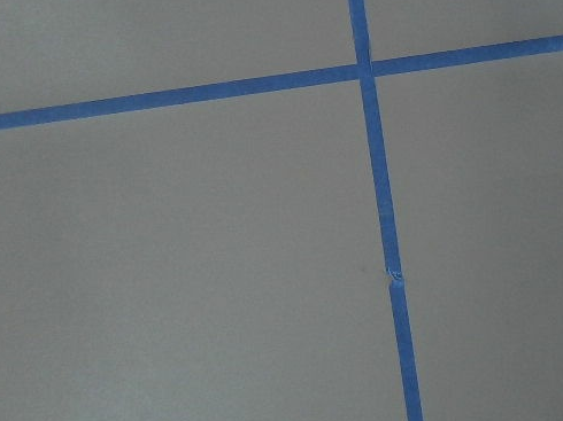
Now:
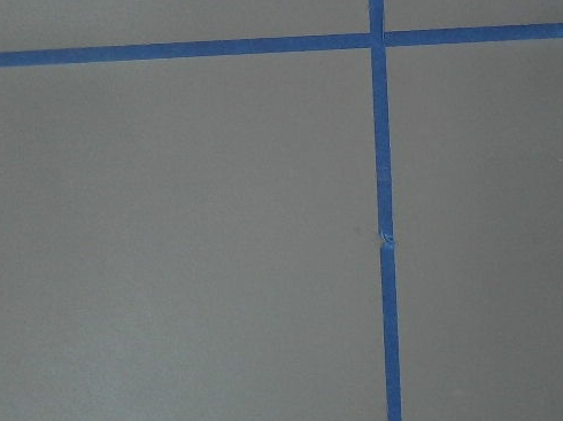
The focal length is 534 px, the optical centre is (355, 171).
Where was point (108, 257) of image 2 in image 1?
[105, 321]
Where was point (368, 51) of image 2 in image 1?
[357, 82]
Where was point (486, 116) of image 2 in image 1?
[486, 139]
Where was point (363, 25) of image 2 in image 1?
[349, 57]
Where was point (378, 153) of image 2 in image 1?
[377, 187]
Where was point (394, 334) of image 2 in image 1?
[412, 376]
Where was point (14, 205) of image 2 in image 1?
[4, 275]
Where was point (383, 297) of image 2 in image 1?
[396, 338]
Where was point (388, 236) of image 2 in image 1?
[397, 274]
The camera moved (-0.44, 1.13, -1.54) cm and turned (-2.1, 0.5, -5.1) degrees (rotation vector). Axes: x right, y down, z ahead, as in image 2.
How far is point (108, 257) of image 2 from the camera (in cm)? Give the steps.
Match in image 1: (105, 321)
Lens distortion: small
Corrected for the turn = (105, 321) rotated by (2.1, -0.5, 5.1) degrees = (90, 278)
Parallax in y = 278 − 257 = 21 px
Pixels from centre = 278 − 171 = 107 px
Depth = (focal length × move down − pixels from centre × move ahead) ÷ parallax = (534 × 1.13 − 107 × (-1.54)) ÷ 21 = (603.42 − (-164.78)) ÷ 21 = 768.2 ÷ 21 = 36.6 cm
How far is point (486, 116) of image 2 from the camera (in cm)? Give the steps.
Match in image 1: (486, 139)
Lens distortion: small
Corrected for the turn = (486, 139) rotated by (2.1, -0.5, 5.1) degrees = (485, 131)
Parallax in y = 131 − 116 = 15 px
Pixels from centre = 131 − 171 = -40 px
Depth = (focal length × move down − pixels from centre × move ahead) ÷ parallax = (534 × 1.13 − (-40) × (-1.54)) ÷ 15 = (603.42 − 61.6) ÷ 15 = 541.82 ÷ 15 = 36.1 cm
